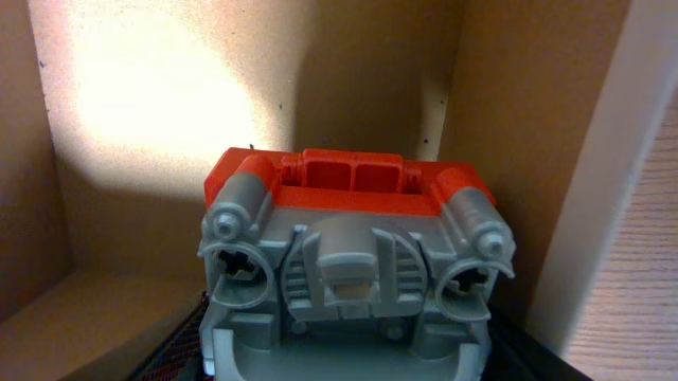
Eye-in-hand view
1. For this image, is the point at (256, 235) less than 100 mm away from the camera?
yes
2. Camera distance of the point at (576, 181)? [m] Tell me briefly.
The point at (576, 181) lies at roughly 0.061 m from the camera.
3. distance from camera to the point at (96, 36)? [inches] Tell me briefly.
The distance from the camera to the point at (96, 36) is 5.7 in.
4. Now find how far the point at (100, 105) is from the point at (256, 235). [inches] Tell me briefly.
The point at (100, 105) lies at a distance from the point at (256, 235) of about 5.4 in.
